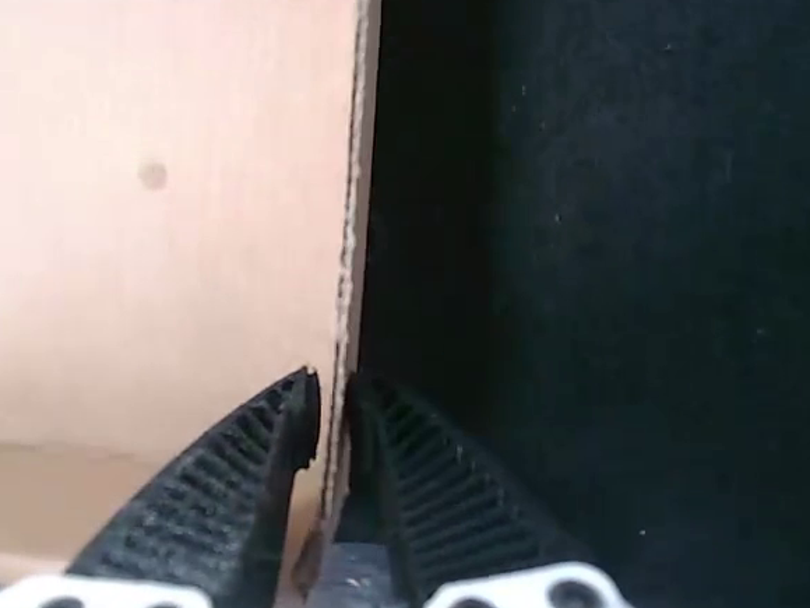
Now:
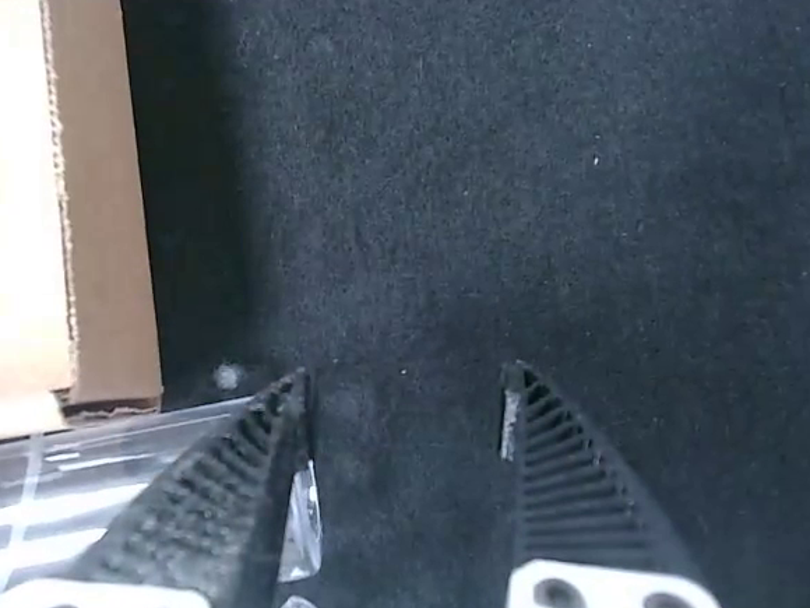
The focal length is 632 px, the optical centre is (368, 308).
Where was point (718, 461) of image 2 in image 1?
out of view
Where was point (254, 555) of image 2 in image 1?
on the gripper
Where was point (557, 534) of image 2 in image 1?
on the gripper
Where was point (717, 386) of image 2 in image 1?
out of view
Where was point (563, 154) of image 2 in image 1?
out of view
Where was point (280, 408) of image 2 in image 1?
on the gripper
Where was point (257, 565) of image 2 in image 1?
on the gripper
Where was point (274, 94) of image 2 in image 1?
[529, 171]
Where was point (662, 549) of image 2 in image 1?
on the gripper
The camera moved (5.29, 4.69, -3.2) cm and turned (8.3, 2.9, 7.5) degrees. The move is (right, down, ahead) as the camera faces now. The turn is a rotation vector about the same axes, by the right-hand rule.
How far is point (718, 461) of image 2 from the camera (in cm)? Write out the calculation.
Match in image 1: out of view, so can't triangulate
Depth by eye ~ 16.5 cm
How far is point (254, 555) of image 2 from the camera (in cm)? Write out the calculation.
Match in image 1: it moves with the camera, so can't triangulate
Depth by eye ~ 9.0 cm
